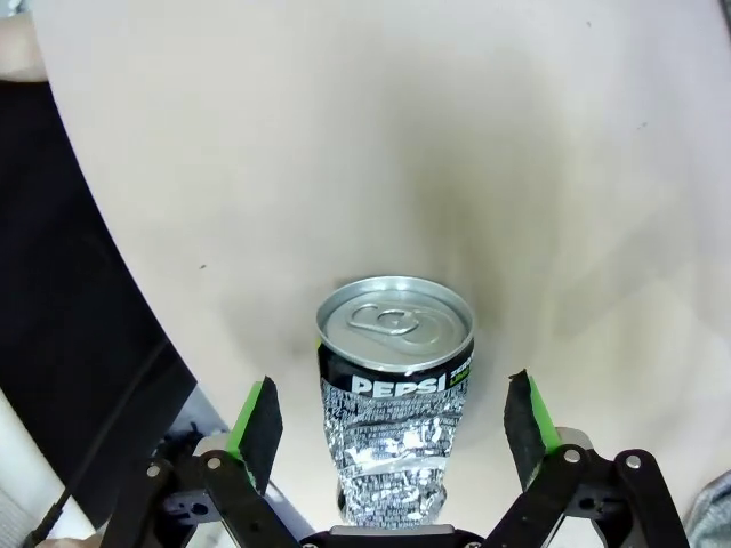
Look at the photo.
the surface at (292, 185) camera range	142 mm.
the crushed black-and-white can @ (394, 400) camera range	118 mm.
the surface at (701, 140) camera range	102 mm.
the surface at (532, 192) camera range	126 mm.
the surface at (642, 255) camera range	126 mm.
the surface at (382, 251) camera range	147 mm.
